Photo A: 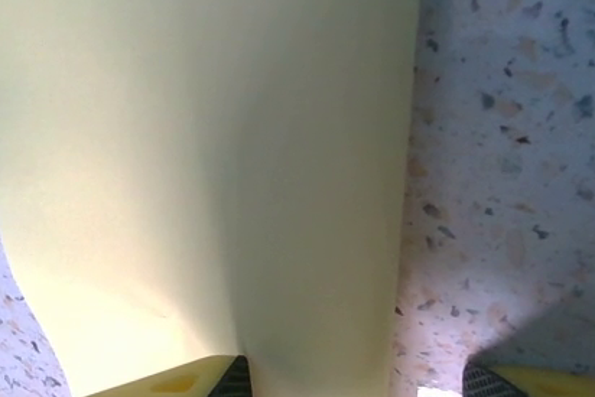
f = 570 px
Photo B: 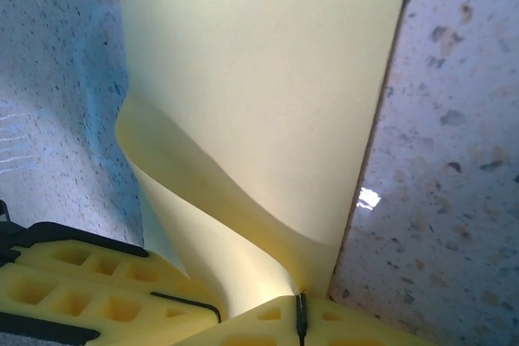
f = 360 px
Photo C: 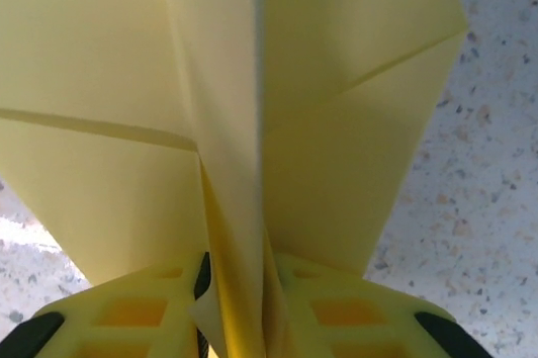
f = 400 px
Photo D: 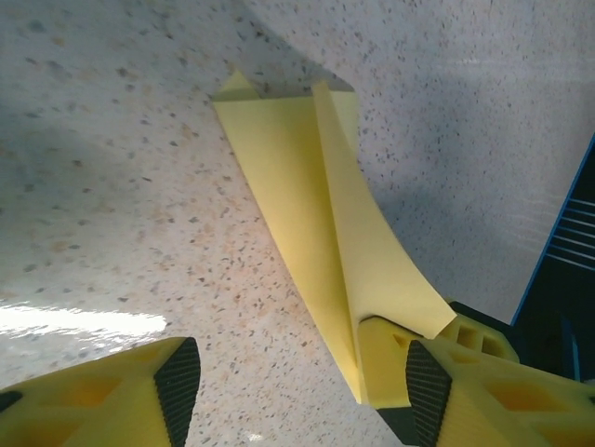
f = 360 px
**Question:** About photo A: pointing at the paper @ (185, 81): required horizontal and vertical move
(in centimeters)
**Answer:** 2.7 centimeters left; 4.7 centimeters up

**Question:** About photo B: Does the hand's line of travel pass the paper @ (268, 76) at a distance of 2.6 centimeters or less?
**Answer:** no

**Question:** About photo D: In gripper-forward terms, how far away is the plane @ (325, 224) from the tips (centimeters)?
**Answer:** about 9.0 centimeters

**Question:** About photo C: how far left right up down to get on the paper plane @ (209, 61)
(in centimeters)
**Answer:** 0.6 centimeters left; 4.5 centimeters up

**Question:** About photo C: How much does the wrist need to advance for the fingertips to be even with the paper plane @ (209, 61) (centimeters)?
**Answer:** about 2.0 centimeters

